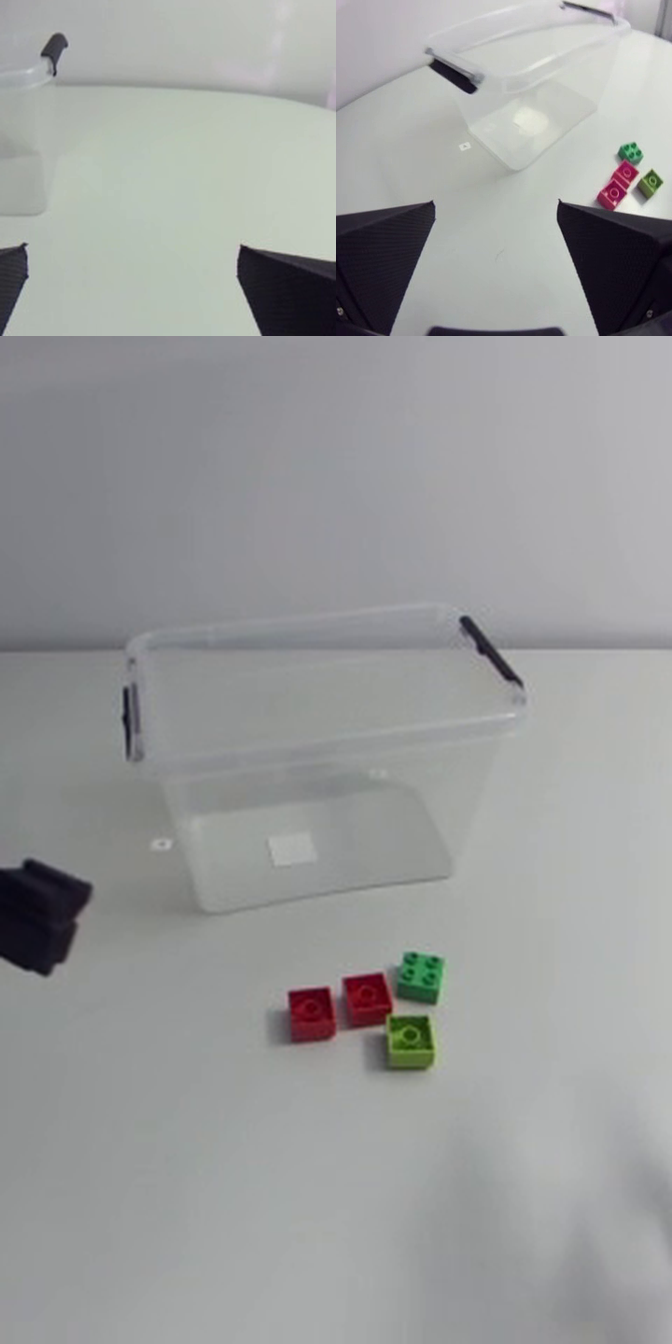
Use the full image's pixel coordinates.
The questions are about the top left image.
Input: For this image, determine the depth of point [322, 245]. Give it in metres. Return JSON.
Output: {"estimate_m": 0.359}
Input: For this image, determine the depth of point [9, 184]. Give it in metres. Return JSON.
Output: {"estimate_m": 0.356}
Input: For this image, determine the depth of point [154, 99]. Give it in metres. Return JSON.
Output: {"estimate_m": 0.679}
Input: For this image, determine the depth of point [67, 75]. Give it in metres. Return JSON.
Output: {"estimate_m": 0.739}
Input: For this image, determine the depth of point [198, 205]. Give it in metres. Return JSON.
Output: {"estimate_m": 0.412}
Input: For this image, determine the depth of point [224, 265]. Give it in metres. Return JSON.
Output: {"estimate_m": 0.337}
